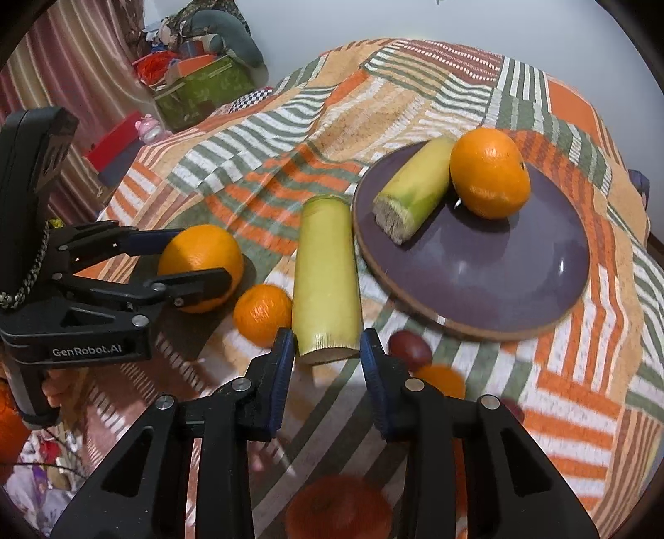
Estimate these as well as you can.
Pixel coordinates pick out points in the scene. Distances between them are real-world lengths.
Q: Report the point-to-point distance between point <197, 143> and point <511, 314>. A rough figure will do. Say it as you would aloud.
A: Fourteen inches.
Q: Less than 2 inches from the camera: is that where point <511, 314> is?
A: No.
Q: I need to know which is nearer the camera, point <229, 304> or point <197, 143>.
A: Point <229, 304>.
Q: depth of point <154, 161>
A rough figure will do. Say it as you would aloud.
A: Ten inches.
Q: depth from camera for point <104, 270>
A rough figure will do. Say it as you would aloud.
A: Nine inches.
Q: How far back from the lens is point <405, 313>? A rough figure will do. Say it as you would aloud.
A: Six inches.
